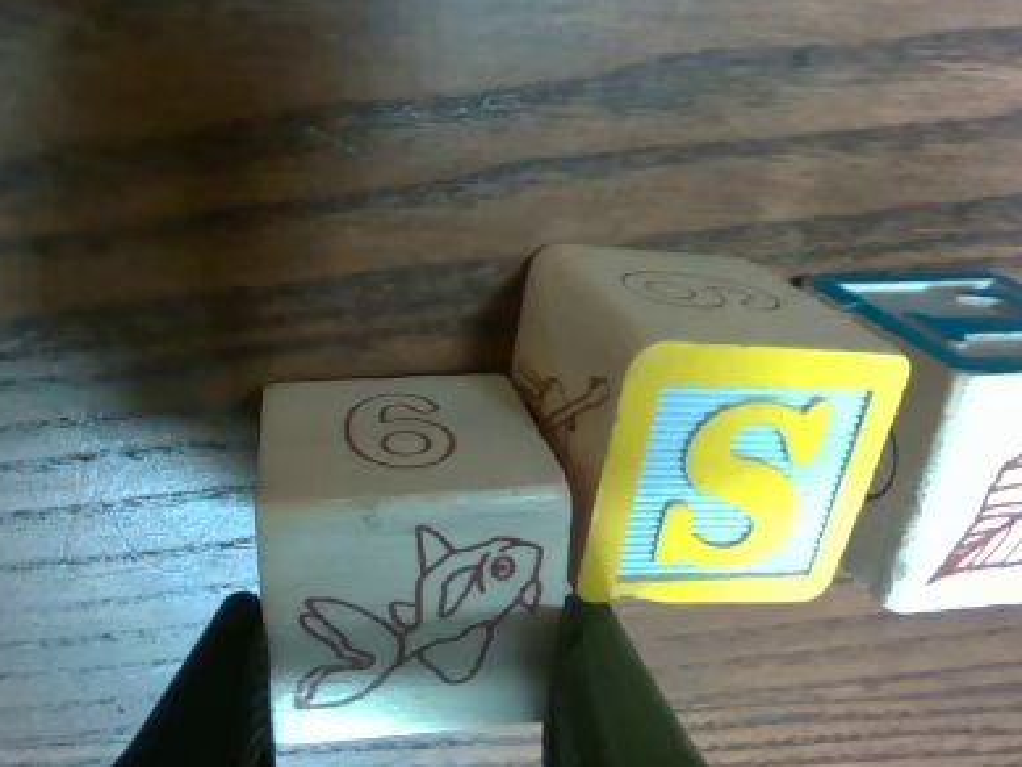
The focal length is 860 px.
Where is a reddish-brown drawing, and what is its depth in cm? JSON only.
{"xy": [479, 579], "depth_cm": 8.3}
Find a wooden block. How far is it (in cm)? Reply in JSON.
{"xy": [413, 495], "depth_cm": 8.1}
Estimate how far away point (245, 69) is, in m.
0.090
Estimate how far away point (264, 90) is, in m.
0.091
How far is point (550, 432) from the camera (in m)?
0.092
